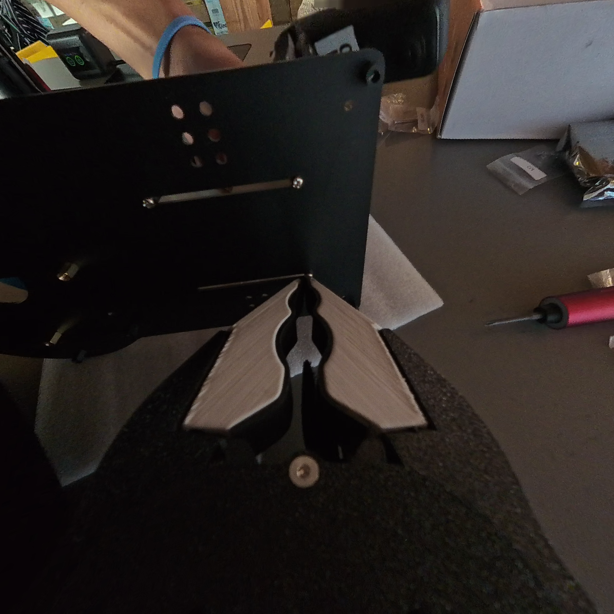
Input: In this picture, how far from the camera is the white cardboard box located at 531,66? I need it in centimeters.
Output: 19.6 cm
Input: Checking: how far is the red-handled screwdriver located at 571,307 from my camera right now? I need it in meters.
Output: 0.146 m
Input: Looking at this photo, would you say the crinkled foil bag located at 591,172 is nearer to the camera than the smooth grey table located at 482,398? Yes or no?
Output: no
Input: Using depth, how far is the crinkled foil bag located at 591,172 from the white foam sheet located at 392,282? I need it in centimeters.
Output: 16.9 cm
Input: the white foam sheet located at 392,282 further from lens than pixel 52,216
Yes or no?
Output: yes
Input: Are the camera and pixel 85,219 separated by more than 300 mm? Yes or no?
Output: no
